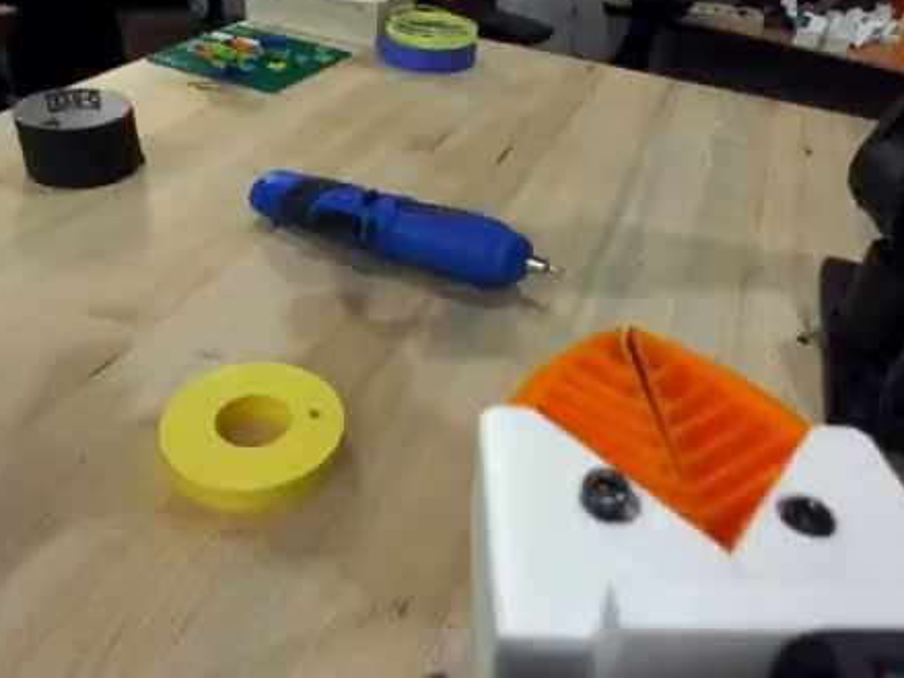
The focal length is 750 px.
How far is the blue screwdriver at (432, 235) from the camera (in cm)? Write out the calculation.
Physical span: about 21.6 cm
Edges: (257, 183), (551, 271)
Span in pixels = sqrt((551 - 257)^2 + (271 - 183)^2) = 307 px
Depth = focal length * physical span / span in pixels = 750 * 21.6 / 307 = 52.8 cm
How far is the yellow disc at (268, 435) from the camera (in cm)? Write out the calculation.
Physical span: about 8.5 cm
Edges: (159, 435), (340, 435)
Span in pixels = 340 - 159 = 181 px
Depth = focal length * physical span / span in pixels = 750 * 8.5 / 181 = 35.2 cm
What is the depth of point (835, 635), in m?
0.08
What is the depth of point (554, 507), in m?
0.11
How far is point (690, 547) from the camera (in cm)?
10.2
